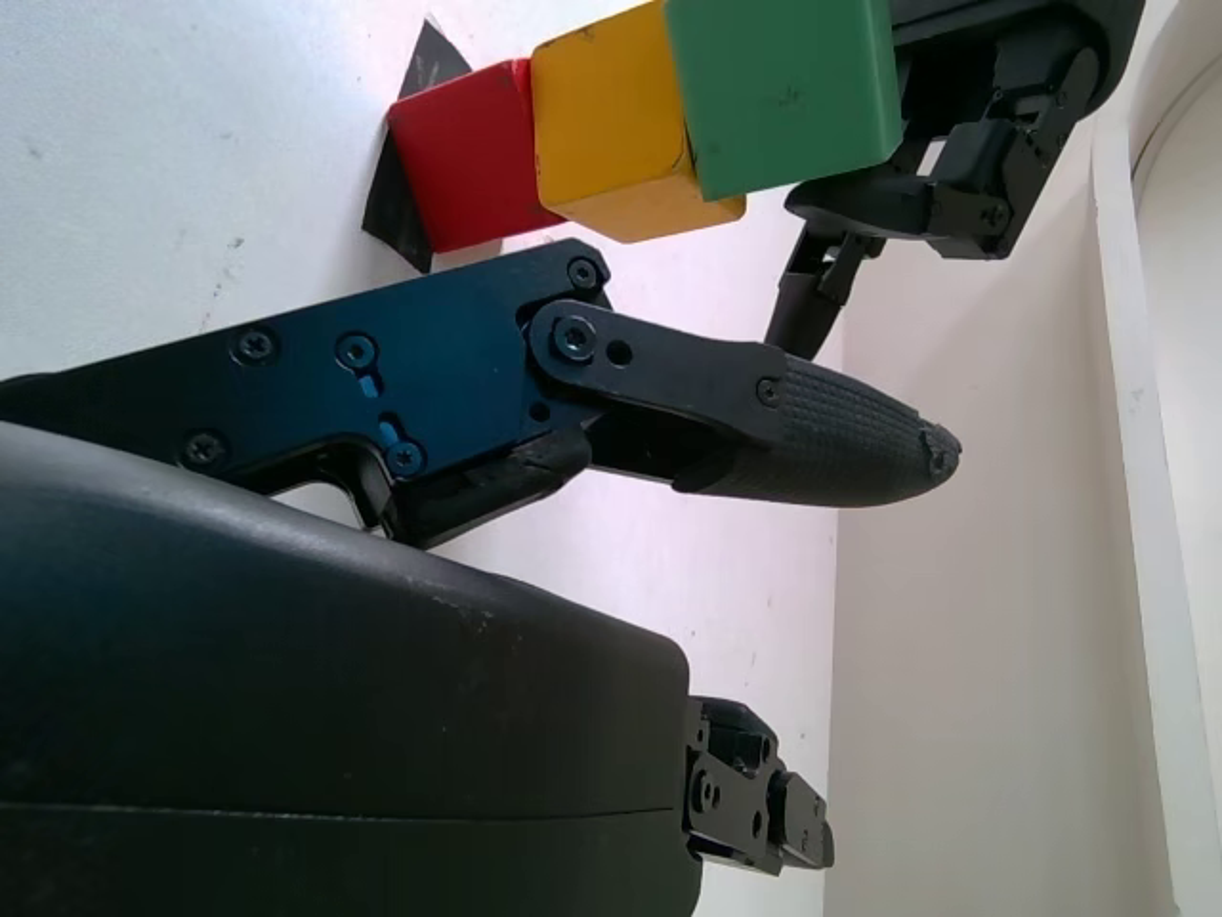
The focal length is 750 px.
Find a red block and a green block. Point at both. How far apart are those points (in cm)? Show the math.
Red block: at (464, 134), depth ≈ 21.5 cm
Green block: at (787, 81), depth ≈ 17.1 cm
Gap across the image ≈ 8.4 cm
Depth gap = 21.5 - 17.1 = 4.4 cm
Total distance = sqrt(gap across the image^2 + depth gap^2) = sqrt(8.4^2 + 4.4^2) = 9.5 cm
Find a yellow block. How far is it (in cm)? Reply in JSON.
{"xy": [613, 153], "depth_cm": 19.5}
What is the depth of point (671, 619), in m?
0.365
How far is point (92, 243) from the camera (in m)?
0.161
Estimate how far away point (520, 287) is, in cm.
8.9
